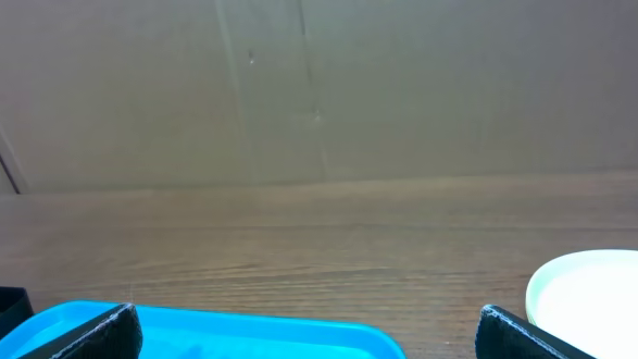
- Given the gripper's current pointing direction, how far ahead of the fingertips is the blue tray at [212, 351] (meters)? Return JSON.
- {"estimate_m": 0.166}
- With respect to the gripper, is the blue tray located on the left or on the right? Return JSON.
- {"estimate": "left"}
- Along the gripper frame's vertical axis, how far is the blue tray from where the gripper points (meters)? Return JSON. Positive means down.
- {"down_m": 0.200}
